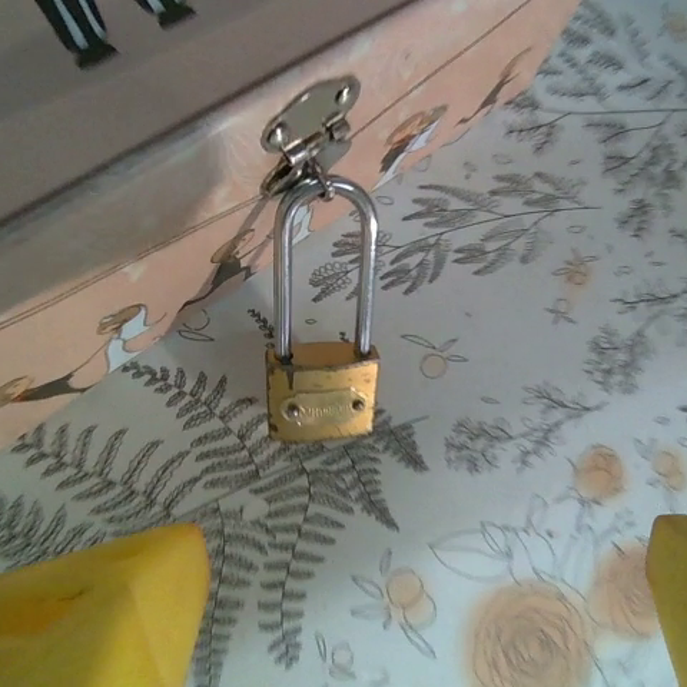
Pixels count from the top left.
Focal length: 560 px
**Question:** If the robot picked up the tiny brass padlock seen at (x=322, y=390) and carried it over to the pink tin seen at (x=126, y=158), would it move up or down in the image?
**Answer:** Up

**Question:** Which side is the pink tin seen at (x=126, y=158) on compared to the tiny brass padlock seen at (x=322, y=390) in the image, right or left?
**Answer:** Left

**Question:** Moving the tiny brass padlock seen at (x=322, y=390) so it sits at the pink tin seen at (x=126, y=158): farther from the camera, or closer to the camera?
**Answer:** Closer

